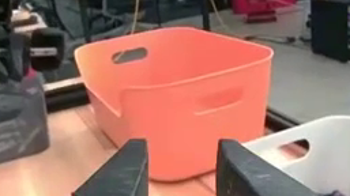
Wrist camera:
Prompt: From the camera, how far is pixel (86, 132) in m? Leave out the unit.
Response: 0.646

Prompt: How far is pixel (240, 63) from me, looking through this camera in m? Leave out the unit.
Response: 0.568

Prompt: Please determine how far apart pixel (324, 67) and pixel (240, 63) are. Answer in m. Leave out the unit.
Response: 3.300

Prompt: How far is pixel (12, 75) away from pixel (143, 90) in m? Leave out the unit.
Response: 0.207

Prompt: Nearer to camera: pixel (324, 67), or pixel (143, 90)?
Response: pixel (143, 90)

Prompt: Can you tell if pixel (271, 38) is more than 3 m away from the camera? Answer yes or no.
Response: yes

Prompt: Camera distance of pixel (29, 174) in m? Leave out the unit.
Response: 0.541

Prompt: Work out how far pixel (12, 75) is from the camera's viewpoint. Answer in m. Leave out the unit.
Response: 0.541

